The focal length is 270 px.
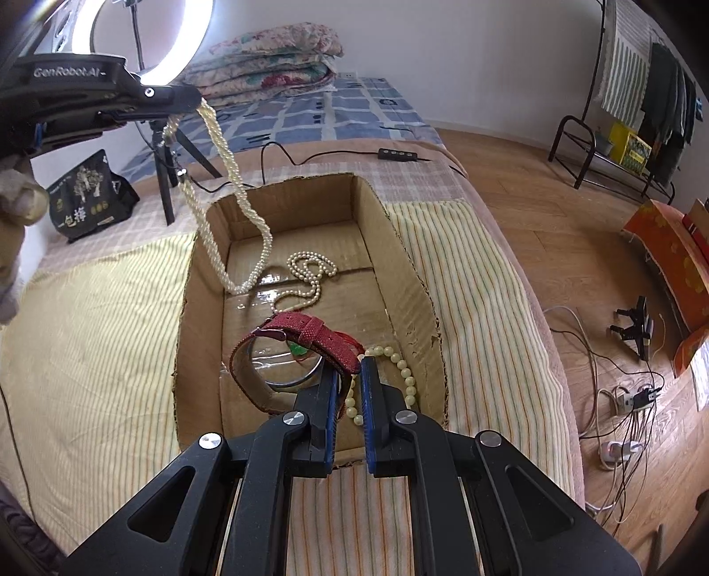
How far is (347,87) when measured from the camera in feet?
3.001

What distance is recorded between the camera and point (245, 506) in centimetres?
4.2

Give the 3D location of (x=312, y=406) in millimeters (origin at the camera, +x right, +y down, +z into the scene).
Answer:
(-12, 37, 85)

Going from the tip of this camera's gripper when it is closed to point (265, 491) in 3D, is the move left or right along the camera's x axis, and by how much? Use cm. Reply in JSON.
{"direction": "left", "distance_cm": 2.0}

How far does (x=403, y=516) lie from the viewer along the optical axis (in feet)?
0.471

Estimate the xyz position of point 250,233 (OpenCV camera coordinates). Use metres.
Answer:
(-0.115, -0.071, 0.298)

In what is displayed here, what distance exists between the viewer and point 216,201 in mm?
256

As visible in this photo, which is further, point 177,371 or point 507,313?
point 507,313

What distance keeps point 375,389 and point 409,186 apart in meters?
0.348

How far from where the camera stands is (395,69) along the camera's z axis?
1.095 metres

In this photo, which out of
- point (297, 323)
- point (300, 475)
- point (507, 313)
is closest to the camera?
point (300, 475)

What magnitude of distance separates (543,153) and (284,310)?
6.426ft

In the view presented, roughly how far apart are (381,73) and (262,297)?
4.951ft

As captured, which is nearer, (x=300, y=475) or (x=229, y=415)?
(x=300, y=475)

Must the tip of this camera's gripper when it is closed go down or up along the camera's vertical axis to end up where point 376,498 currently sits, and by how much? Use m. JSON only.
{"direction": "down", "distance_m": 0.108}

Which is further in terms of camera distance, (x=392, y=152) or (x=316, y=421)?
(x=392, y=152)

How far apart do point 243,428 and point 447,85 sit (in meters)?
1.741

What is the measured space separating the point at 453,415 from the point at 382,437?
0.145 m

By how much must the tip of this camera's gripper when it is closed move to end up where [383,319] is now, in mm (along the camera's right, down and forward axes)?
(29, -14, 108)

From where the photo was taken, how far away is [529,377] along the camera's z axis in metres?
0.198

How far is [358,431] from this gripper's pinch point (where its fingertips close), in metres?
0.081

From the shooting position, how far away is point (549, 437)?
0.165m

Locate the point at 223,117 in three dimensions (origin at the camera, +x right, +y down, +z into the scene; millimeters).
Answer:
(-436, -616, 732)

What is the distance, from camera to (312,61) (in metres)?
0.726

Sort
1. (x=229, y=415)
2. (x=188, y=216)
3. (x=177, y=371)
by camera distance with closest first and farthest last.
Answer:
(x=177, y=371), (x=229, y=415), (x=188, y=216)

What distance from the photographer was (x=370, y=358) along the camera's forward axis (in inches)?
4.51

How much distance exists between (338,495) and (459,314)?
0.185 metres
